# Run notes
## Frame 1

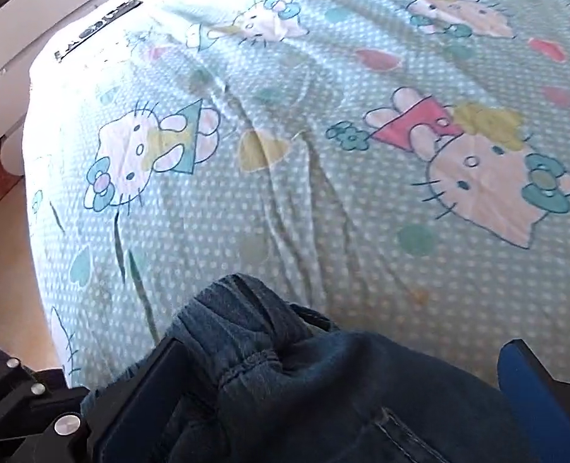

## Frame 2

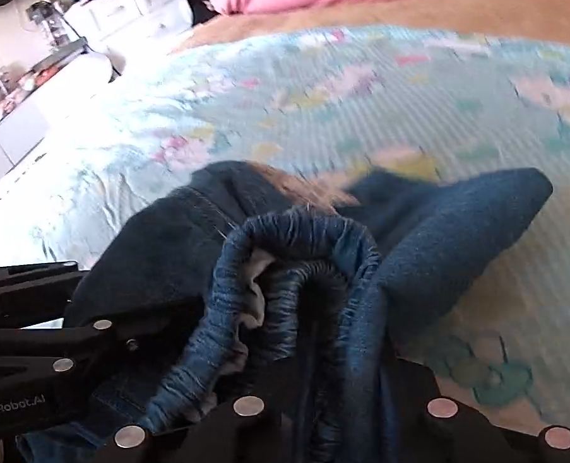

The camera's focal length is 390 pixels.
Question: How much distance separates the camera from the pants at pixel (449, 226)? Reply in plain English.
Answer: Estimated at 11.7 cm.

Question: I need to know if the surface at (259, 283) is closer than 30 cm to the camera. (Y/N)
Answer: Y

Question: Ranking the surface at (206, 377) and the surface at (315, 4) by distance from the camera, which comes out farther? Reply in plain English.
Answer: The surface at (315, 4) is deeper.

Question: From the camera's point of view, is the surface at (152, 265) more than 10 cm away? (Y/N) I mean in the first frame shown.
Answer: Y

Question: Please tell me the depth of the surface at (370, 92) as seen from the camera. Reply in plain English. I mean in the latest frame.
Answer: Looks like 33.9 cm.

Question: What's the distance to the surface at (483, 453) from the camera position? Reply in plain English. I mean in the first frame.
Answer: That's 9.2 cm.

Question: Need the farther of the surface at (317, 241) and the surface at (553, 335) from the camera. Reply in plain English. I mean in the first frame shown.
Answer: The surface at (317, 241) is further away.

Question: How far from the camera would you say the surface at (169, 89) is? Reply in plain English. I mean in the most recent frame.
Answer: Roughly 61.9 cm.

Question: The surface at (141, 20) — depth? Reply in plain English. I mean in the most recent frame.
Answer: Depth: 153.8 cm.

